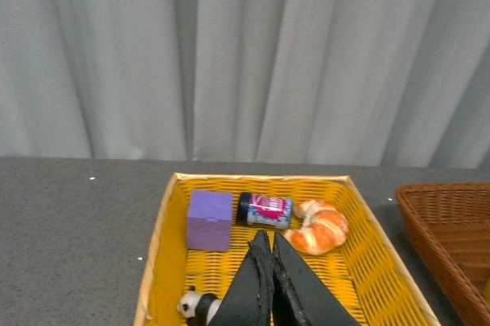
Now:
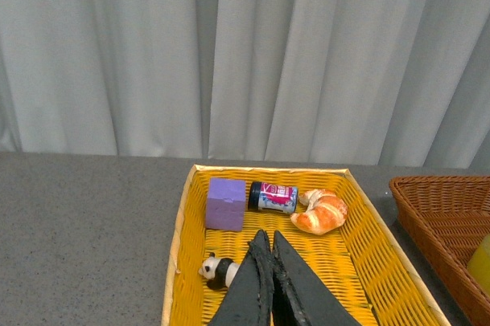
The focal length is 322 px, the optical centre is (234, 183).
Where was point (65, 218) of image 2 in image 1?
[27, 237]
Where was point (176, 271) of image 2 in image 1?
[146, 317]
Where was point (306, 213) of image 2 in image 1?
[302, 231]
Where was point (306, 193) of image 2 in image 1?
[302, 205]
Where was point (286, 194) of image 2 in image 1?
[279, 208]
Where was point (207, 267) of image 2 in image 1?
[185, 306]
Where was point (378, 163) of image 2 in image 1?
[380, 164]
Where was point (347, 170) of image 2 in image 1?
[347, 177]
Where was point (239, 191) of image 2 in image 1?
[225, 207]
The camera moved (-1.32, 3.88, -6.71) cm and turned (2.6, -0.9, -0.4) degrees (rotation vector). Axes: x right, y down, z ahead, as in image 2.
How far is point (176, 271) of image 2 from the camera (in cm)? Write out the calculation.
Match in image 1: (146, 317)
Lens distortion: small
Without the rotation = (146, 317) rotated by (-2.6, 0.9, 0.4) degrees = (149, 333)
Parallax in y = 333 - 271 = 62 px
Pixels from centre = 333 - 183 = 150 px
Depth = (focal length * move down - pixels from centre * move ahead) / parallax = (322 * 3.88 - 150 * (-6.71)) / 62 = (1249.36 - (-1006.5)) / 62 = 2255.86 / 62 = 36.4 cm
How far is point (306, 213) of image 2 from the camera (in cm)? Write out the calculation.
Match in image 1: (302, 231)
Lens distortion: small
Without the rotation = (302, 231) rotated by (-2.6, 0.9, 0.4) degrees = (307, 247)
Parallax in y = 247 - 213 = 34 px
Pixels from centre = 247 - 183 = 64 px
Depth = (focal length * move down - pixels from centre * move ahead) / parallax = (322 * 3.88 - 64 * (-6.71)) / 34 = (1249.36 - (-429.44)) / 34 = 1678.8 / 34 = 49.4 cm
